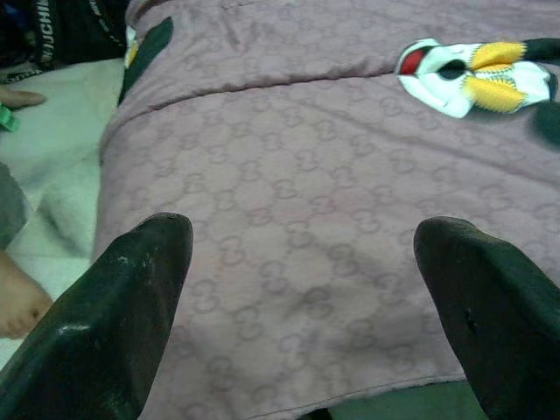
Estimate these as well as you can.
What is the depth value of point <432, 23>? Answer in inches. Format: JSON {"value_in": 10.9}
Would you say point <387, 61> or point <327, 365> is farther from the camera? Format: JSON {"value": "point <387, 61>"}
Distance, point <30, 109> to point <119, 202>? Answer in inches. Format: JSON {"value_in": 35.5}
